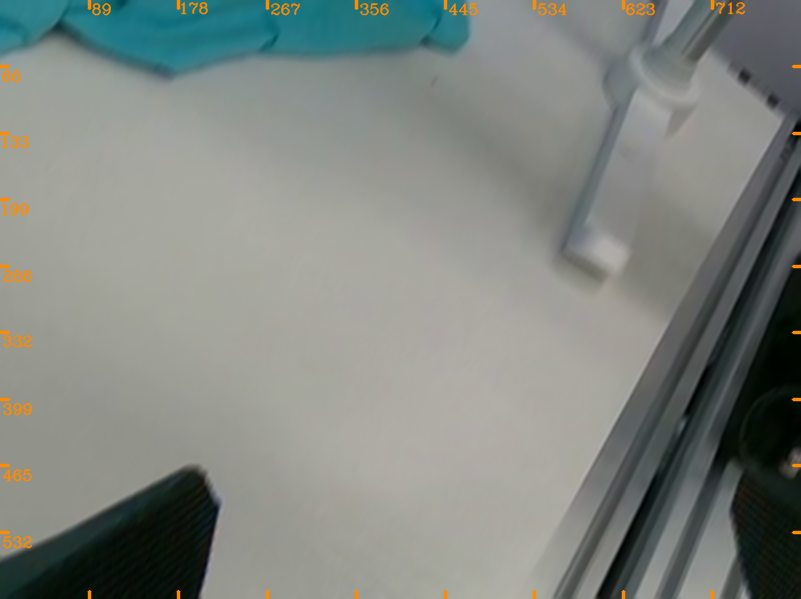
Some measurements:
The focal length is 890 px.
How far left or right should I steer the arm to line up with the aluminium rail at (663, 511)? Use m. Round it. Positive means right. 0.09
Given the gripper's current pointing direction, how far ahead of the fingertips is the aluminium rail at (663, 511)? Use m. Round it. 0.14
